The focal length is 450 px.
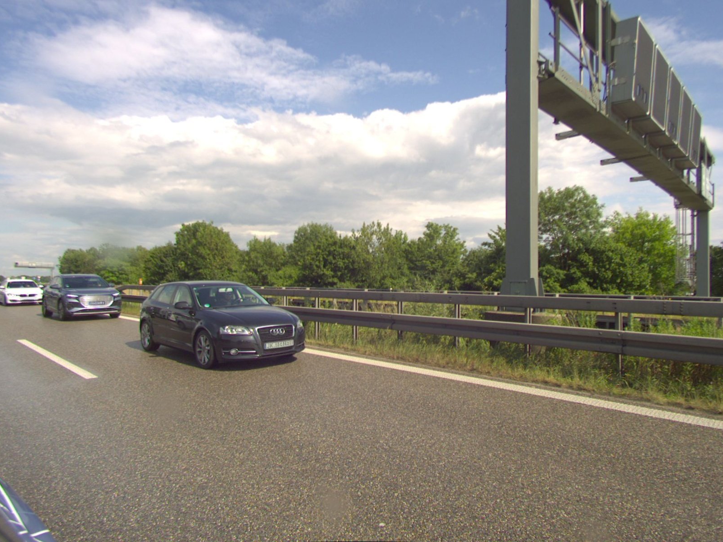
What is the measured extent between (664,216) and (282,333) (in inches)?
1574

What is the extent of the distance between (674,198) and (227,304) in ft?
76.5

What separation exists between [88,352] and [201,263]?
66.0m

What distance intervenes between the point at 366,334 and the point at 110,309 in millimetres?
11062

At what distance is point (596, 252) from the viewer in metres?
31.5

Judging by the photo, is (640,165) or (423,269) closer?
(640,165)

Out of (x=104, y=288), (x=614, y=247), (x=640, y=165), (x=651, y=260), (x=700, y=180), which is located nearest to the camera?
(x=640, y=165)

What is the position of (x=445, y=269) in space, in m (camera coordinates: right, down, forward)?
(7.56, -0.11, 40.58)

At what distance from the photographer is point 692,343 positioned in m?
5.36

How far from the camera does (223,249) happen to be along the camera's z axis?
73.1m

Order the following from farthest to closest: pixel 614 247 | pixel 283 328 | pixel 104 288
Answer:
pixel 614 247 → pixel 104 288 → pixel 283 328

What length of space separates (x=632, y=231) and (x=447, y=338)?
120ft

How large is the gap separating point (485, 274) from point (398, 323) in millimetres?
29065

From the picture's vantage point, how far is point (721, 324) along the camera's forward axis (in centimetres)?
647

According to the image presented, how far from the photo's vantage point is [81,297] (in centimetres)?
1570

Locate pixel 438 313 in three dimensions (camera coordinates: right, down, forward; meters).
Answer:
(1.51, 0.81, 8.84)

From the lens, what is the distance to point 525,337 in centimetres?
677

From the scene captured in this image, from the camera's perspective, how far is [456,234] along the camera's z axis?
184ft

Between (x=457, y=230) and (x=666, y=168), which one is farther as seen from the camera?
(x=457, y=230)

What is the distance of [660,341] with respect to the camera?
18.6ft

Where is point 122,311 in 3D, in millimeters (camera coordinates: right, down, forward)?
(-10166, 1681, 19176)

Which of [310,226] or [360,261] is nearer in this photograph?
[360,261]

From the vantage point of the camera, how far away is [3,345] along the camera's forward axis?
994 cm
